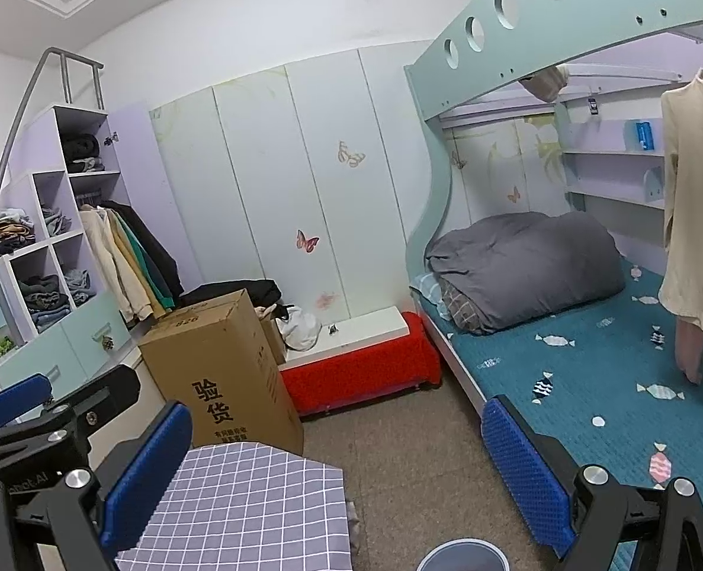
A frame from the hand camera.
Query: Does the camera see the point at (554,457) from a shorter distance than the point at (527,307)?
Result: Yes
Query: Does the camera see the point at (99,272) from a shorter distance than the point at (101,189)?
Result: Yes
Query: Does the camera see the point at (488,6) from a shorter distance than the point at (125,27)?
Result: Yes
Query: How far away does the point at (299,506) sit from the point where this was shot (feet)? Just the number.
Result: 1.8
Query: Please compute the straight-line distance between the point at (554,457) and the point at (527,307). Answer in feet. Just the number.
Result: 4.8
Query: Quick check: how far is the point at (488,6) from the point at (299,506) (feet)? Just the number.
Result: 4.2
